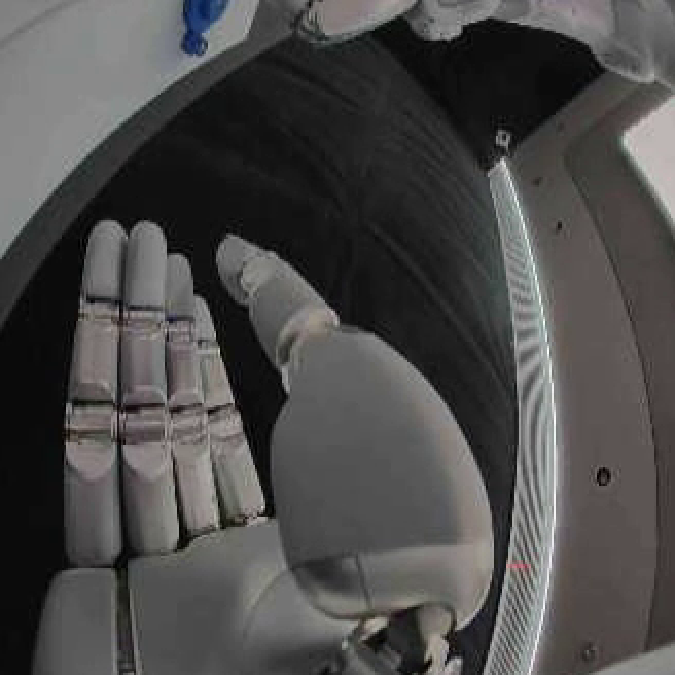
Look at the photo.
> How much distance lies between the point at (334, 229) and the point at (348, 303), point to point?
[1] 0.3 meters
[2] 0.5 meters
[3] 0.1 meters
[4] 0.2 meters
4
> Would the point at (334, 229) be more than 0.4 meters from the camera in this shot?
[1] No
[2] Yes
2
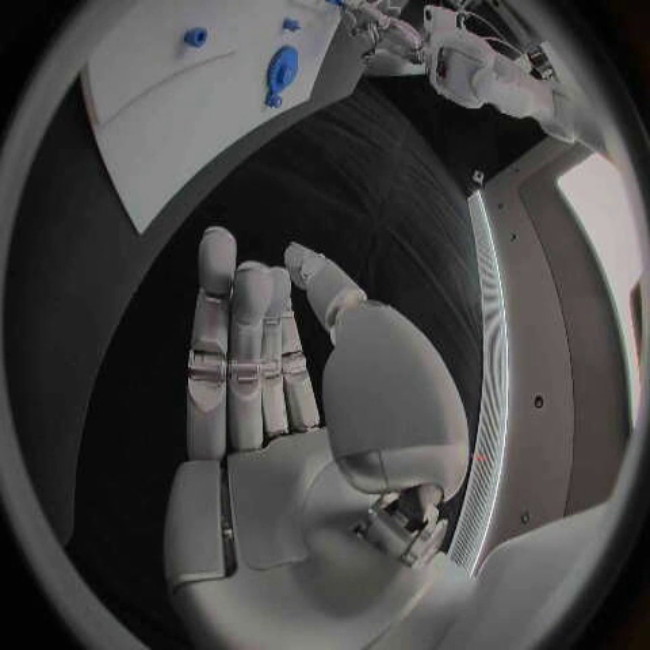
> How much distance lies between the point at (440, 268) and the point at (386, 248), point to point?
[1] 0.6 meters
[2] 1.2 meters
1
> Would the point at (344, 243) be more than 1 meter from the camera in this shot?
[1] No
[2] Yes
1
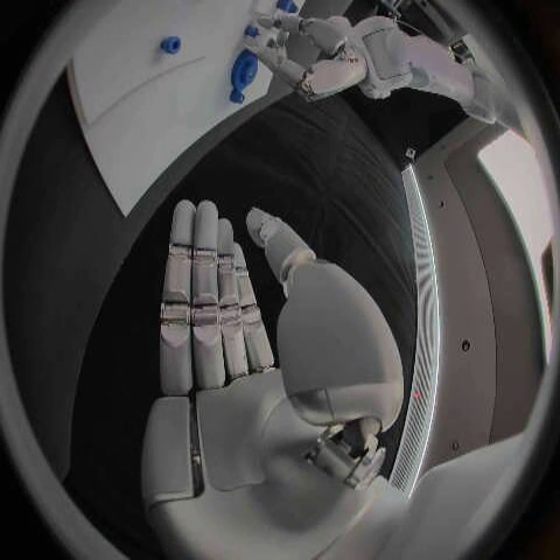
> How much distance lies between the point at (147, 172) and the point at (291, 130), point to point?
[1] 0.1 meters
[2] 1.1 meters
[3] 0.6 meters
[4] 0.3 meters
2
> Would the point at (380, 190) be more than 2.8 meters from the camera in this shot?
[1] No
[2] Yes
1
